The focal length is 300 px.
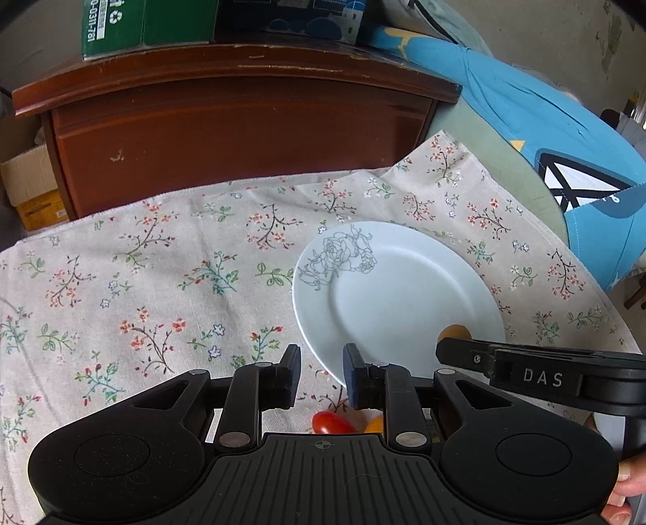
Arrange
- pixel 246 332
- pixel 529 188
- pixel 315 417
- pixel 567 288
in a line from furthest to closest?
pixel 529 188, pixel 567 288, pixel 246 332, pixel 315 417

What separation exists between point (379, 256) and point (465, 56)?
0.302 m

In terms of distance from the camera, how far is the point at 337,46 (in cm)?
28.7

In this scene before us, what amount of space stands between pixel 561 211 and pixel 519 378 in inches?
9.30

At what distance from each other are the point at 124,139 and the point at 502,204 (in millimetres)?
394

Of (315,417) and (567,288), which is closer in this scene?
(315,417)

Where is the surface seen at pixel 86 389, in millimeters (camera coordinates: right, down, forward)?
(-165, 77, 151)

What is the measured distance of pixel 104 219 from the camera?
9.39 inches

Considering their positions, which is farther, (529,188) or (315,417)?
(529,188)

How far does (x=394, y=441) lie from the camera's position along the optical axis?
0.060 m

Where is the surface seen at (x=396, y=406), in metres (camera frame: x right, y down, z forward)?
(0.020, 0.035, 0.075)

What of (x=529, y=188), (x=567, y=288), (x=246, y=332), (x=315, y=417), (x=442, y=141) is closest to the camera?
(x=315, y=417)

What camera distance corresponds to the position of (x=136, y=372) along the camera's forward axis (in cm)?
17.1

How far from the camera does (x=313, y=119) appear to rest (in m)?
0.287

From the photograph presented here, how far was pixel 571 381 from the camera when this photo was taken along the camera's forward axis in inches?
3.40

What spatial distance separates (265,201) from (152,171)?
12.2cm

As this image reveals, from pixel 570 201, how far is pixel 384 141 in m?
0.238

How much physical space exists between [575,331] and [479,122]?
0.907 feet

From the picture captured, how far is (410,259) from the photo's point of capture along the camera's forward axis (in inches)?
11.79

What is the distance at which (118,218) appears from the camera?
0.244 metres

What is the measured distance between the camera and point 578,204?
22.0 centimetres

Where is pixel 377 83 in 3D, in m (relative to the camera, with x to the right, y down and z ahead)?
(0.056, -0.204, 0.264)

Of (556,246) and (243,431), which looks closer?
(243,431)
